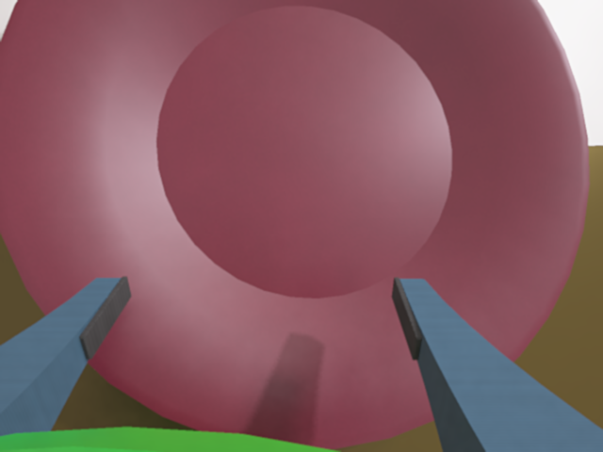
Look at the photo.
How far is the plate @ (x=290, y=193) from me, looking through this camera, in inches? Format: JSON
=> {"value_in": 5.1}
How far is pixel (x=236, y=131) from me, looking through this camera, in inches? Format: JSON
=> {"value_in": 5.1}
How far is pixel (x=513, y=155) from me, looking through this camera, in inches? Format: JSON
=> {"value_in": 5.4}
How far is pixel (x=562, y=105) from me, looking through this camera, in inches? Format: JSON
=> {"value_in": 5.2}
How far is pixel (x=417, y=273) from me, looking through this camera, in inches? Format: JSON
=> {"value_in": 5.2}
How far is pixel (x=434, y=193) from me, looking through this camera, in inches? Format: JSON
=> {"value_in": 5.5}
